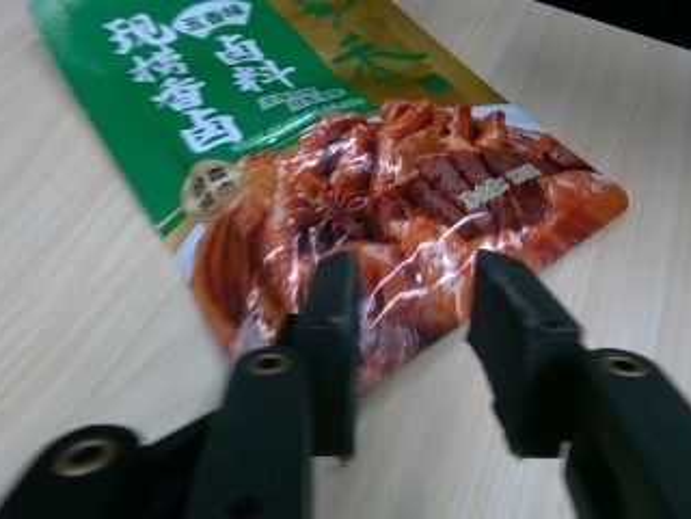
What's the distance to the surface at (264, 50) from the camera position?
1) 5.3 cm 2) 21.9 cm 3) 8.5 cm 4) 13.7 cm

2

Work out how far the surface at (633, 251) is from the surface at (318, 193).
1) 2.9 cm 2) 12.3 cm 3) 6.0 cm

2

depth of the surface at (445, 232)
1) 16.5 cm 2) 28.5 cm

1

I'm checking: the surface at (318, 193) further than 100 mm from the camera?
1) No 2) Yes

2

